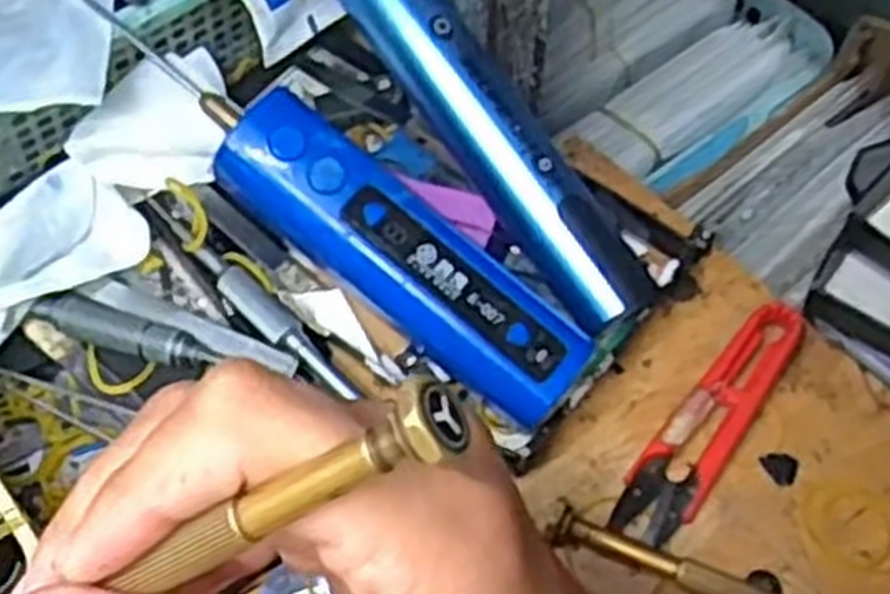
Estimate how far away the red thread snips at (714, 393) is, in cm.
37.2
